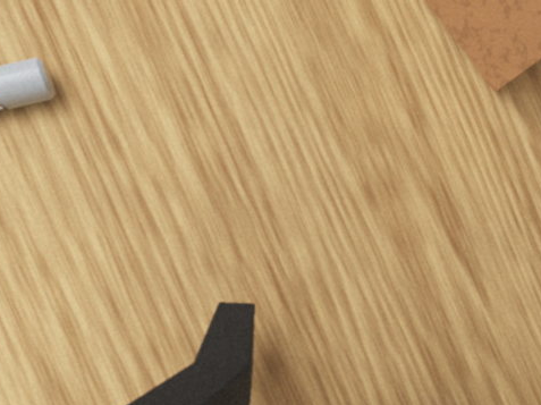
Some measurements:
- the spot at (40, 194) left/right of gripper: left
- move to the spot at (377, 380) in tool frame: 0.8 centimeters to the left, 2.2 centimeters down, 1.7 centimeters forward
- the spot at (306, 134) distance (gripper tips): 6.8 centimeters
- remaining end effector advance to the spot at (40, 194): 2.7 centimeters
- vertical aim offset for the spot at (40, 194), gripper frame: 2.9 centimeters up
